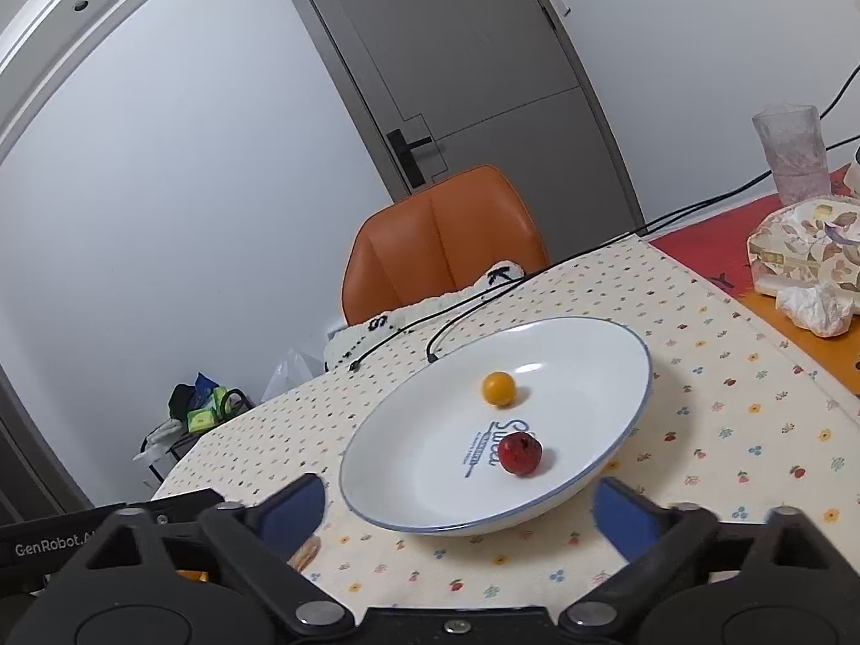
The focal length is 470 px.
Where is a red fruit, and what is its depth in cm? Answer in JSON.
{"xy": [521, 451], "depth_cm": 25.3}
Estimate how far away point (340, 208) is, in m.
1.663
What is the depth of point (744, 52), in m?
0.625
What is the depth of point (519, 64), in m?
1.440
